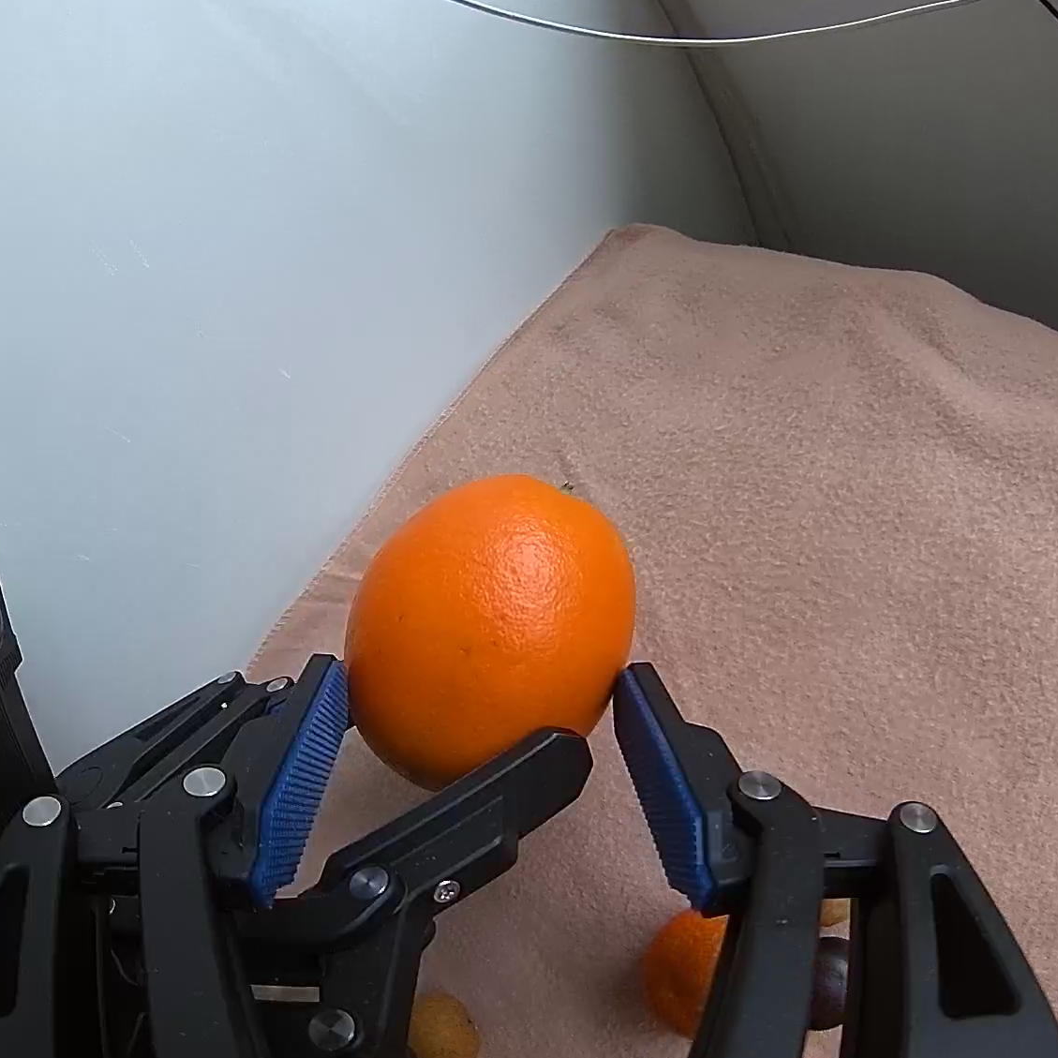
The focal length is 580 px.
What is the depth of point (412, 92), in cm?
19.4
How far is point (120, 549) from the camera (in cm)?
19.8
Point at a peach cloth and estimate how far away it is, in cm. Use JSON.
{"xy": [921, 530], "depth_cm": 13.3}
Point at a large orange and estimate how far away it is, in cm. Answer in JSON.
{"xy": [489, 624], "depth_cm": 10.5}
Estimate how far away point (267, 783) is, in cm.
7.6
